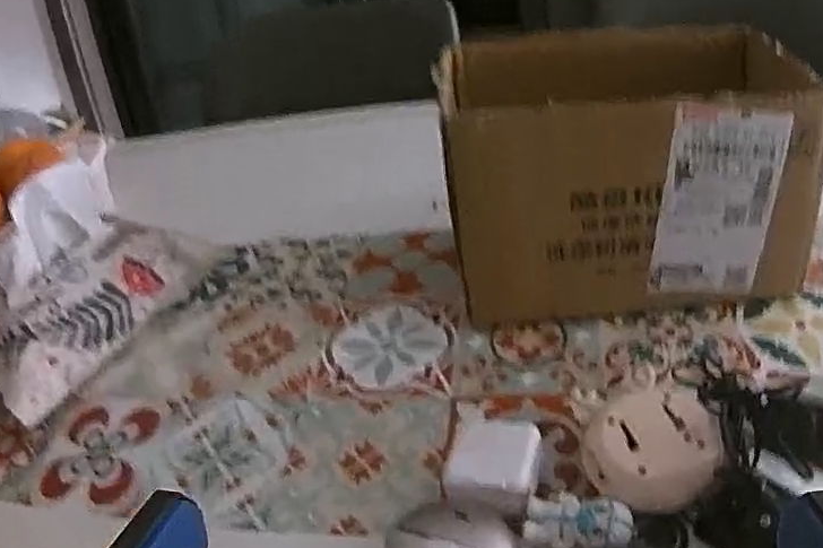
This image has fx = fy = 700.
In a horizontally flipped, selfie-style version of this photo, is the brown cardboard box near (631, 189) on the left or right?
left

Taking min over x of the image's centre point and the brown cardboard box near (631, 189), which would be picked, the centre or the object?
the centre

